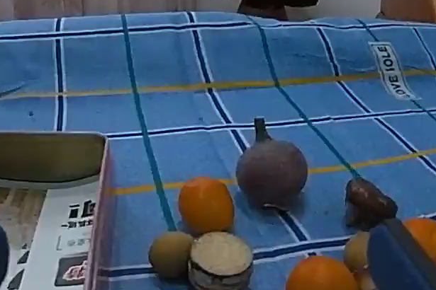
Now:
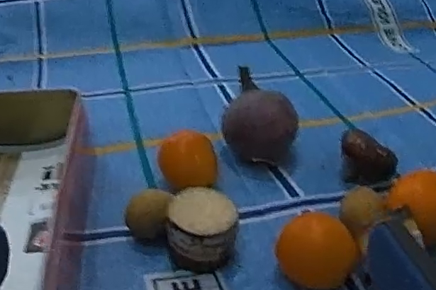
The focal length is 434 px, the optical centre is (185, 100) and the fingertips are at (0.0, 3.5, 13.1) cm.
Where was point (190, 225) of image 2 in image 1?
[210, 267]
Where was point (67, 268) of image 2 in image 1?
out of view
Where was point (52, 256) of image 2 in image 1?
out of view
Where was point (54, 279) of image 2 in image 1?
out of view
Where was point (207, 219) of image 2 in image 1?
[226, 261]
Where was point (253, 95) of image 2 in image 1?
[267, 146]
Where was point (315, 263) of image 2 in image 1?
out of view
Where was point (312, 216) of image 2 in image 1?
[318, 258]
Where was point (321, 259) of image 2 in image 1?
out of view
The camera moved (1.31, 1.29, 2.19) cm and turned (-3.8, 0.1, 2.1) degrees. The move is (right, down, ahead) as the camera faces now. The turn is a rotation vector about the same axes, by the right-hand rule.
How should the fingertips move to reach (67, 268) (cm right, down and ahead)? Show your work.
In image 1: out of view, so can't triangulate
Depth by eye ≈ 17.6 cm
Right of the camera ≈ -5.2 cm
Down from the camera ≈ 7.4 cm
Offset = (right, down, depth) - fingertips = (-5.2, 7.4, 17.6) - (0.0, 3.5, 13.1) = (-5.2, 3.9, 4.5) cm
Would closing now pinch that exact spot? no
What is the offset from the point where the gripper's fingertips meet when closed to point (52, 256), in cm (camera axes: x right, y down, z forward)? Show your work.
In image 1: out of view, so can't triangulate
Depth by eye ≈ 15.6 cm
Right of the camera ≈ -5.2 cm
Down from the camera ≈ 6.1 cm
Offset = (right, down, depth) - fingertips = (-5.2, 6.1, 15.6) - (0.0, 3.5, 13.1) = (-5.2, 2.6, 2.5) cm
Would closing now pinch that exact spot? no
